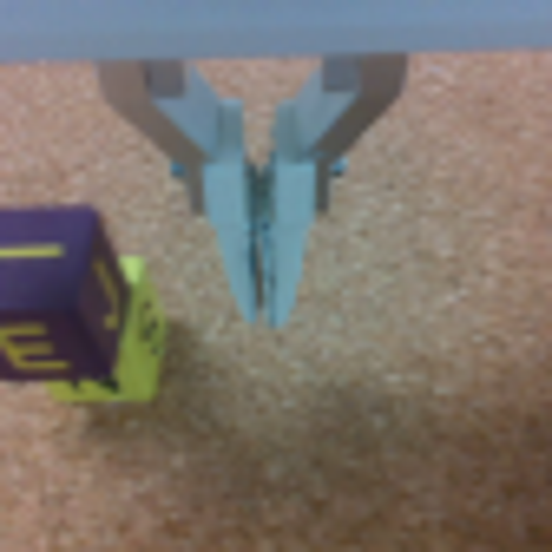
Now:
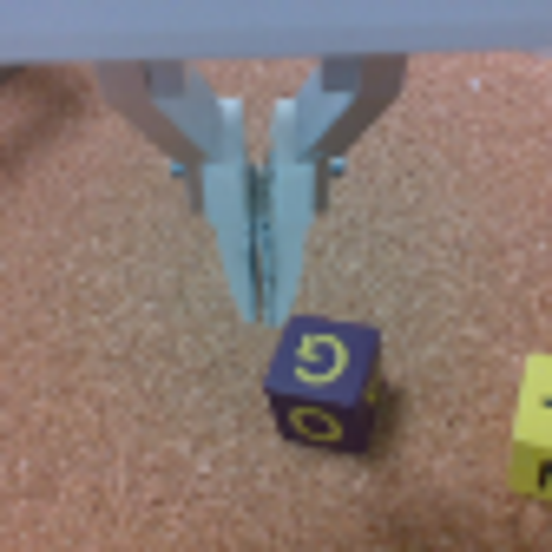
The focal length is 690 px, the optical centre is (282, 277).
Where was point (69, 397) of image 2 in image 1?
out of view
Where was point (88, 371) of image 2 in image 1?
out of view
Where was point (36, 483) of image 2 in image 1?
out of view
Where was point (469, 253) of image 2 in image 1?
[33, 182]
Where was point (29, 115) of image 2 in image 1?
out of view
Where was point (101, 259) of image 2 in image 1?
out of view
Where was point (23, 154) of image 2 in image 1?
out of view
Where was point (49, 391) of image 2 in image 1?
out of view
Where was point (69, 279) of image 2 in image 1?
out of view
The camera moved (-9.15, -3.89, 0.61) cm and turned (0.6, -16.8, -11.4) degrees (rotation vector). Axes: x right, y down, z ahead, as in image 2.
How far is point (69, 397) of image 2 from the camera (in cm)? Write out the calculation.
In image 1: out of view, so can't triangulate
Estimated depth ≈ 30.0 cm
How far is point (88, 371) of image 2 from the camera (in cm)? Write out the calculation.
In image 1: out of view, so can't triangulate
Estimated depth ≈ 30.7 cm
